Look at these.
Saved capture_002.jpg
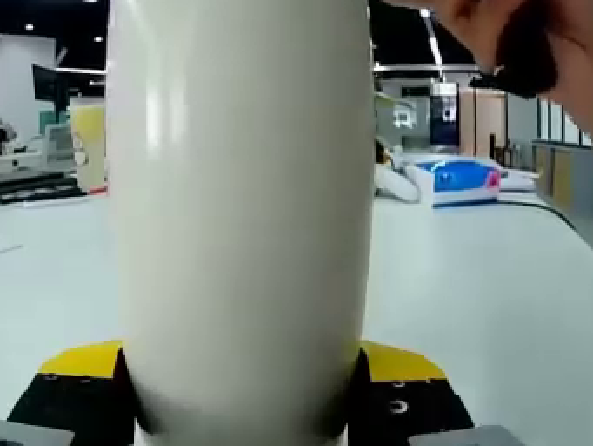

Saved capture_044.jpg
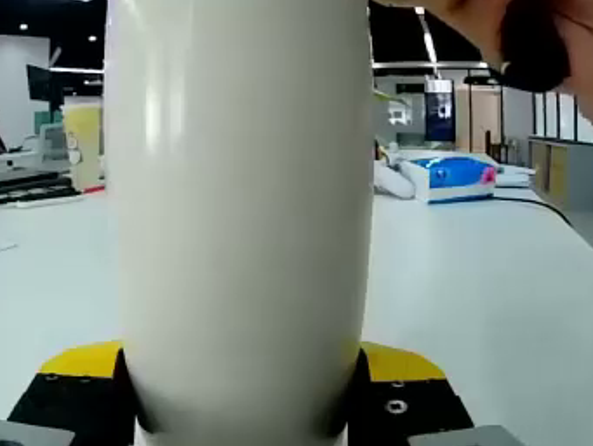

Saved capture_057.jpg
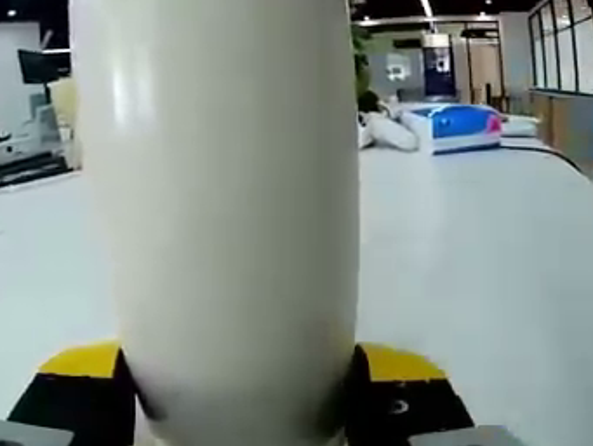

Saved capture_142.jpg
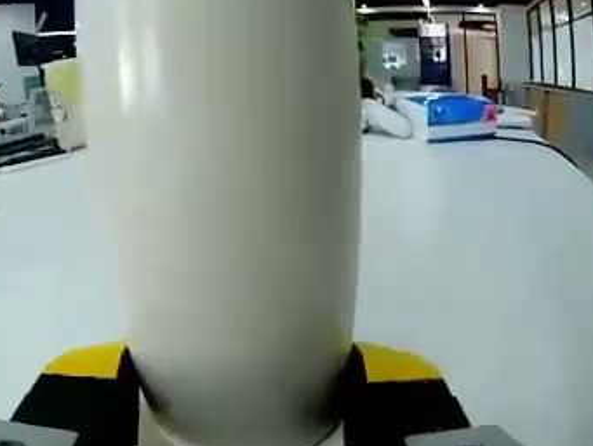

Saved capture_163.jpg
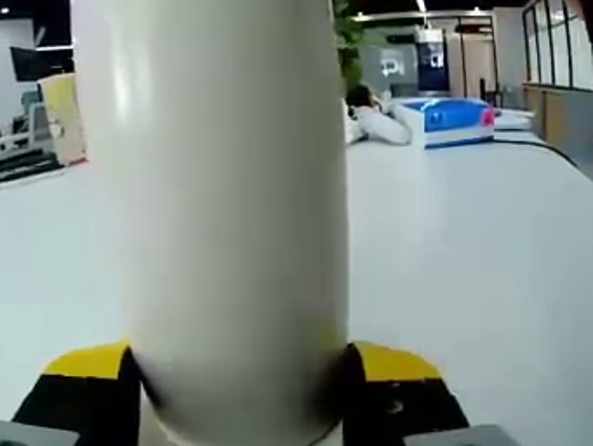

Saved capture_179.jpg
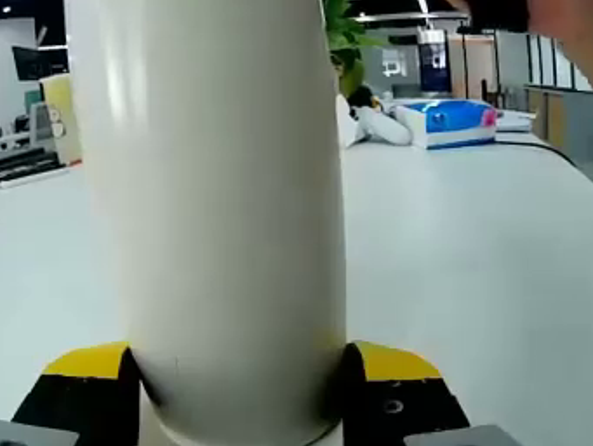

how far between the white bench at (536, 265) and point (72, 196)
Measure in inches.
Close to 18 inches.
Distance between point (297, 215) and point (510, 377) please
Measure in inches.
Just about 4 inches.
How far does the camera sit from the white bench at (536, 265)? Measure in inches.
6 inches or so.
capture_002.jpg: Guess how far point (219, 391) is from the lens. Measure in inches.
The depth is 3 inches.
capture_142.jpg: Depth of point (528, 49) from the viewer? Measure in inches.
I'd estimate 192 inches.
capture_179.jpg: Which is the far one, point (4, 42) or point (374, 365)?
Point (4, 42) is farther.
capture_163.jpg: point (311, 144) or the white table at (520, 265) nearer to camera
Point (311, 144) is nearer the lens.
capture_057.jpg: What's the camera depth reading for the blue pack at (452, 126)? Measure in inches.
It's roughly 21 inches from the lens.
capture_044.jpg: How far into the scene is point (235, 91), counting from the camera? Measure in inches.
2 inches from the camera.
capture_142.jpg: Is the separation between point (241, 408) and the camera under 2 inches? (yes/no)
no
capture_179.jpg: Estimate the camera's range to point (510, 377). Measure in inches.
The depth is 4 inches.
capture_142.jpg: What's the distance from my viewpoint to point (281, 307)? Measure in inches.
It's 3 inches away.
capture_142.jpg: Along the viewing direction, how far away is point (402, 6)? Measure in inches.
Approximately 186 inches.
